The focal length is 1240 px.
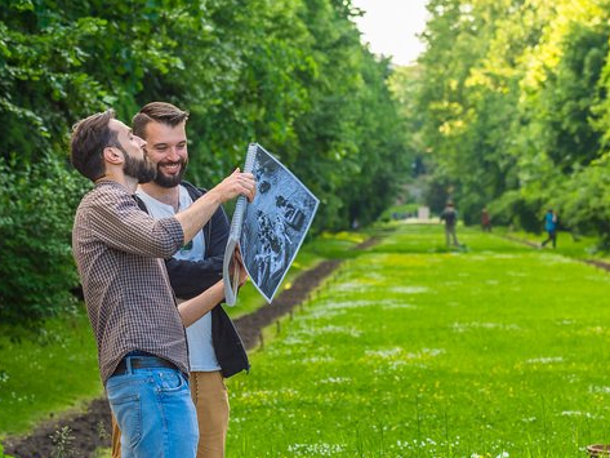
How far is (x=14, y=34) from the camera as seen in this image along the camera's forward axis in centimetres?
1387

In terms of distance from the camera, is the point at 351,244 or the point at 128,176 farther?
the point at 351,244

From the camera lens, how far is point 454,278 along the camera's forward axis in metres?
41.0

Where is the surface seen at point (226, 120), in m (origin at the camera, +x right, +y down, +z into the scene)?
(-1.73, -2.39, 27.34)

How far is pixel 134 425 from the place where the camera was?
490 cm

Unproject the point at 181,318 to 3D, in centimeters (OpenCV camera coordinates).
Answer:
(-53, 38, 533)

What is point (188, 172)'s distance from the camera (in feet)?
82.5

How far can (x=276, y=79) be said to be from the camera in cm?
2846

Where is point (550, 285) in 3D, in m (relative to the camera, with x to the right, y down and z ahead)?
(7.13, 1.65, 36.06)

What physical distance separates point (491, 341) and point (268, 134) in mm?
12810

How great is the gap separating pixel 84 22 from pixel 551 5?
218 ft

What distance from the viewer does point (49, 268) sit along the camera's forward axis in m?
15.4

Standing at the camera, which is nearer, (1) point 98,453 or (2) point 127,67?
(1) point 98,453

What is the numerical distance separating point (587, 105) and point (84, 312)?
136 ft

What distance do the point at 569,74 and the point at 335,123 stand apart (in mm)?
20230

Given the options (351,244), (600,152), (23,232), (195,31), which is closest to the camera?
(23,232)

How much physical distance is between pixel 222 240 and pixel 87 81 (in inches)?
401

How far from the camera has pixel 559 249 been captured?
201ft

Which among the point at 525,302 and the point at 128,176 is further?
the point at 525,302

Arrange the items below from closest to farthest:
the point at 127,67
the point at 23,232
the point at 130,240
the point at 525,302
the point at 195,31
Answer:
1. the point at 130,240
2. the point at 23,232
3. the point at 127,67
4. the point at 195,31
5. the point at 525,302

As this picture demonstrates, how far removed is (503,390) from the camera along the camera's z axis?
15713 millimetres

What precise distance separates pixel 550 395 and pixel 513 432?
2748mm

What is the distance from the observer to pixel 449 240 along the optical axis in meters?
68.6
